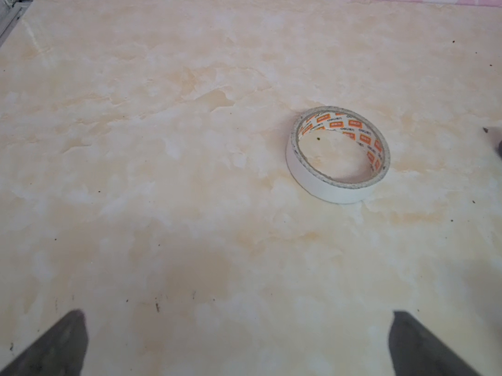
1. What's the distance to the tape roll at (337, 155) from the camera position?
about 309 millimeters
2. Please report the left/right offset of the tape roll at (337, 155) from the gripper.
right: 105 millimeters
